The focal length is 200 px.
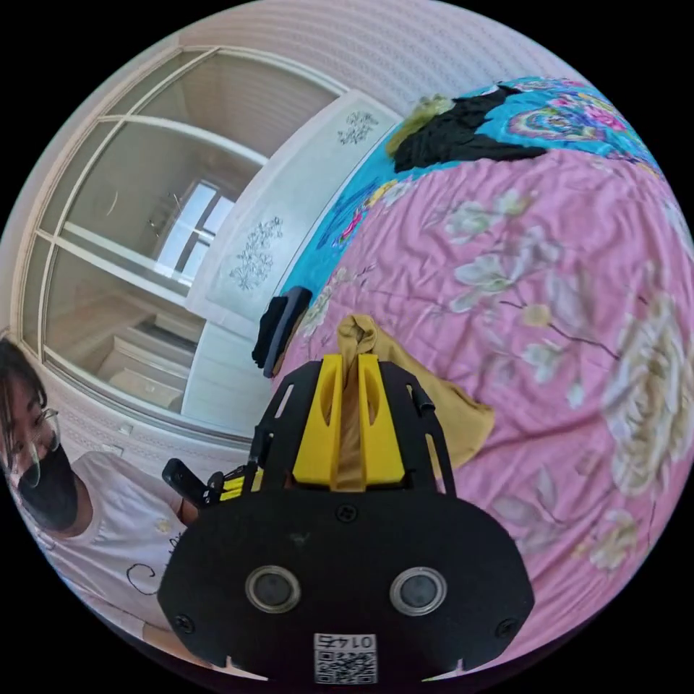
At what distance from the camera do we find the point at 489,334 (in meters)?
0.223

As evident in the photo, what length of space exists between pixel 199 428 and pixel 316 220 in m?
1.865

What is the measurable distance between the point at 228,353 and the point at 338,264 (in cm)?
110.8

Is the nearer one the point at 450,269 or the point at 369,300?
the point at 450,269

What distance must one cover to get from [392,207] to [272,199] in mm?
896

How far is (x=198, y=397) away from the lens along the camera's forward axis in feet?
4.453

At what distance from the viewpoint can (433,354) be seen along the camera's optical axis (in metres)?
0.283

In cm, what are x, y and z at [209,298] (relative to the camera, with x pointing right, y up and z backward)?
(-85.1, 34.7, -105.2)

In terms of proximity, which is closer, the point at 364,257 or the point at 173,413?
the point at 364,257

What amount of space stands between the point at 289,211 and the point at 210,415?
1.649 meters

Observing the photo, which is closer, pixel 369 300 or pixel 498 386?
pixel 498 386

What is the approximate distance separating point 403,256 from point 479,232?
0.170m

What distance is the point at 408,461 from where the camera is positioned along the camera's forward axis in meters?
0.062

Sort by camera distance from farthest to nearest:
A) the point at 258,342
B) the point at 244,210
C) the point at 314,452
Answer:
the point at 244,210 > the point at 258,342 > the point at 314,452

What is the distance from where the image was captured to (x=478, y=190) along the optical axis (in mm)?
276

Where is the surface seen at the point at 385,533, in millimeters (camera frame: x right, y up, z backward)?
(9, -45, -39)

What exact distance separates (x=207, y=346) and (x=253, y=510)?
1.585m

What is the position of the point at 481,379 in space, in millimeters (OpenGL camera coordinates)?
(162, -30, -216)

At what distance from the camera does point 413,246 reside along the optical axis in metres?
0.381

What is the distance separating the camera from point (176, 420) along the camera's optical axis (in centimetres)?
130.8

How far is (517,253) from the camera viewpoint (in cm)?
20.8

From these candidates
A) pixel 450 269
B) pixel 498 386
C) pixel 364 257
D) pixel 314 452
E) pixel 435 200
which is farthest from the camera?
pixel 364 257

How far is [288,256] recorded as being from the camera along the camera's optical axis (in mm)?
1128
